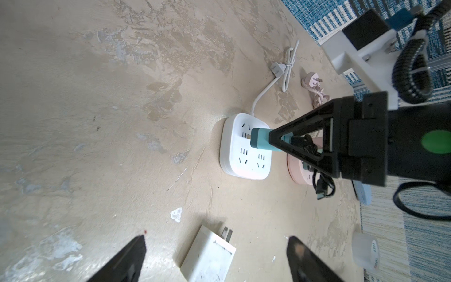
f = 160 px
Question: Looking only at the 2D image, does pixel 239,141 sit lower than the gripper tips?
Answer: no

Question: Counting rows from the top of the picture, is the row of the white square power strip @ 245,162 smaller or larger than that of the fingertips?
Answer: smaller

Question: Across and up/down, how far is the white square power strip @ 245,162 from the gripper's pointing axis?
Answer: 4.8 centimetres right and 5.9 centimetres down

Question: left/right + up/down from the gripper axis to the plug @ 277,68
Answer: 14.7 centimetres right and 5.7 centimetres up

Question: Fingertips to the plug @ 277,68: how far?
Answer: 36.2 centimetres

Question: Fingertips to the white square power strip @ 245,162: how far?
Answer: 16.5 centimetres

